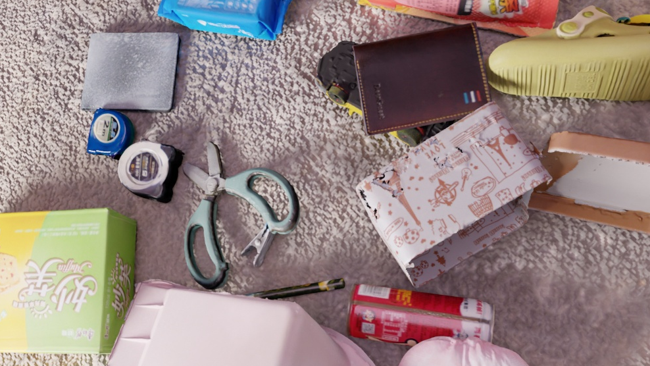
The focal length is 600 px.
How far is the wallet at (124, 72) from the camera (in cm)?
73.0
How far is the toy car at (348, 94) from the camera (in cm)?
62.9
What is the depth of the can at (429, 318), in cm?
58.1
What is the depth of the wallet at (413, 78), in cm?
59.5
